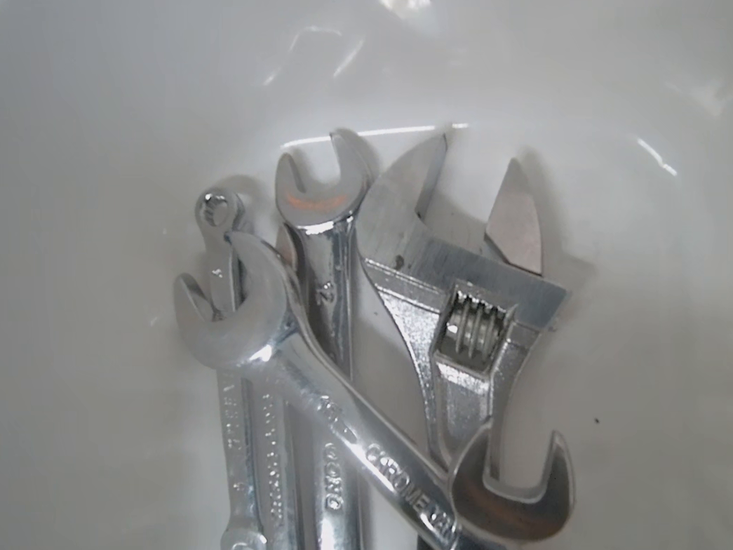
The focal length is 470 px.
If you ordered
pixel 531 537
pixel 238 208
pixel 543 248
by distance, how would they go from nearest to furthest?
1. pixel 531 537
2. pixel 543 248
3. pixel 238 208

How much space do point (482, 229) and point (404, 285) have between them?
25 mm

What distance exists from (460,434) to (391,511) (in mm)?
28

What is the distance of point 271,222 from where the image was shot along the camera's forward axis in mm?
143

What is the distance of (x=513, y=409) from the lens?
11.9 centimetres

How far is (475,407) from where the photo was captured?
12.0cm

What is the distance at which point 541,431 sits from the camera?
0.382 feet

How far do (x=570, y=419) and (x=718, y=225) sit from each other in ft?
0.197

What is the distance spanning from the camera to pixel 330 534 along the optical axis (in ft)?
0.419

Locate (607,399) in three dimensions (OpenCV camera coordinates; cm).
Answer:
(6.3, 3.0, 11.2)

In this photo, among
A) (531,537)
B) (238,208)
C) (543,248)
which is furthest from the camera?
(238,208)

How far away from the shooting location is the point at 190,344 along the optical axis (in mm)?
142

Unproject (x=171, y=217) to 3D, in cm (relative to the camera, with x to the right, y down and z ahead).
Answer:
(-5.2, -1.4, 14.7)

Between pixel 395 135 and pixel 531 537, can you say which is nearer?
pixel 531 537

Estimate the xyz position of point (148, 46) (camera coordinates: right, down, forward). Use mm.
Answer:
(-45, -45, 118)

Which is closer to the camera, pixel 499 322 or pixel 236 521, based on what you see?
pixel 499 322

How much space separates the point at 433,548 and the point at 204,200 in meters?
0.106

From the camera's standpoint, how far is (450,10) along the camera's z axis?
0.401 ft

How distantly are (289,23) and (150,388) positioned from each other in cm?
9.8

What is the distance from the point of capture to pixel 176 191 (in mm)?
146

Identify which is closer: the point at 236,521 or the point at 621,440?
the point at 621,440

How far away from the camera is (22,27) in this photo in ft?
0.351

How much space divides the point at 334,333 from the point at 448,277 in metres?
0.035
